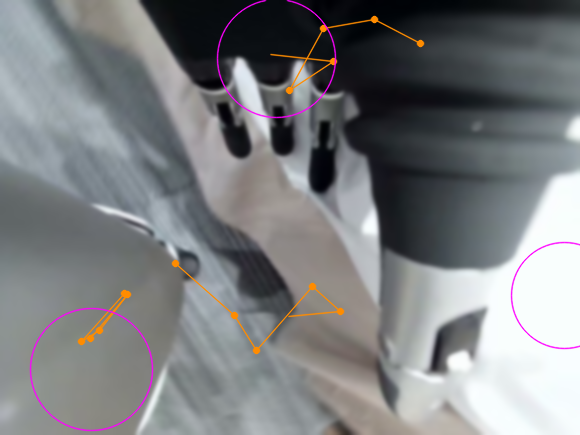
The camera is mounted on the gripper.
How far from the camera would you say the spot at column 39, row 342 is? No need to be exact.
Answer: ~13 centimetres
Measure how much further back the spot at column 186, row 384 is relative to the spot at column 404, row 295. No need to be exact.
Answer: ~57 centimetres
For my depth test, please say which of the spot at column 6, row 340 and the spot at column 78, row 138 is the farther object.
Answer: The spot at column 78, row 138
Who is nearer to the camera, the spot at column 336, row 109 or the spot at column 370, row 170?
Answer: The spot at column 370, row 170
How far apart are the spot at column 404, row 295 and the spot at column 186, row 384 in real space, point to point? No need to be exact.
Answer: ~72 centimetres
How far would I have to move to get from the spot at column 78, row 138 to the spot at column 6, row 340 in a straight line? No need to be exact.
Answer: ~58 centimetres
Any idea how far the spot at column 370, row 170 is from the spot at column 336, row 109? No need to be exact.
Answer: ~8 centimetres
